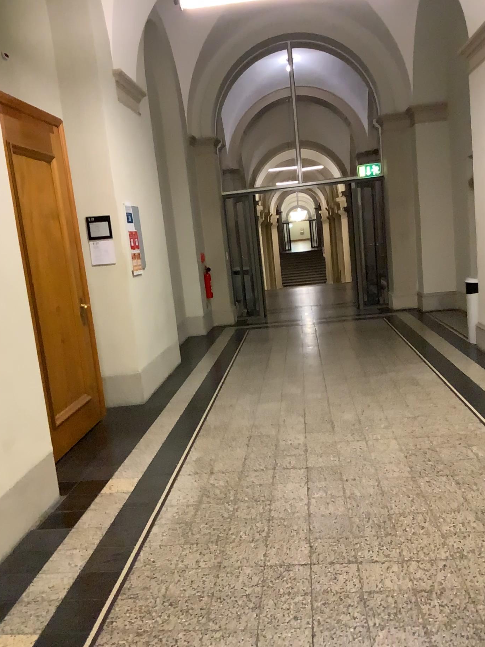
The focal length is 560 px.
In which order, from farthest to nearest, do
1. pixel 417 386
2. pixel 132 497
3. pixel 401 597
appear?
1. pixel 417 386
2. pixel 132 497
3. pixel 401 597

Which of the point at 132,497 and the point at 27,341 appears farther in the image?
the point at 132,497

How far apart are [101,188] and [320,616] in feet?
12.9

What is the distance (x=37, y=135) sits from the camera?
3.96 meters

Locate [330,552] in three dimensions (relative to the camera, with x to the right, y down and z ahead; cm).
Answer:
(39, 102, 250)

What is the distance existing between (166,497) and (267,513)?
628 mm

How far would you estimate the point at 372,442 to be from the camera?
146 inches

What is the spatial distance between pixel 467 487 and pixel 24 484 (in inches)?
91.5

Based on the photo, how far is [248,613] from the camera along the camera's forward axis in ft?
7.11

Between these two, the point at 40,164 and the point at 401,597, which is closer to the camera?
the point at 401,597

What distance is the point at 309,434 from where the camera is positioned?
397 cm

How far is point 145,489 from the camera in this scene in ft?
10.9

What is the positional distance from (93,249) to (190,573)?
3.16m

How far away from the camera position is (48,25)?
15.1ft

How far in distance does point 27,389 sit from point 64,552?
0.87 m

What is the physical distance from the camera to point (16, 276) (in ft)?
9.89

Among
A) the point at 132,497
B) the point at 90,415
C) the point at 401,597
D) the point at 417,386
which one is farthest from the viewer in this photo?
the point at 417,386

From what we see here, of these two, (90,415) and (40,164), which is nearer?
(40,164)

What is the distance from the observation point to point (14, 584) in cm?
248

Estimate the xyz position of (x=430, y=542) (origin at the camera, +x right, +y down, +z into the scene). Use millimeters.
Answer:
(834, 969, 2495)

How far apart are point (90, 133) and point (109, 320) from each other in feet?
5.50

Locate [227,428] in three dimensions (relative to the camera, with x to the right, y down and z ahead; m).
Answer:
(-0.11, 0.80, 4.25)

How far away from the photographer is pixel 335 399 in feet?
15.3
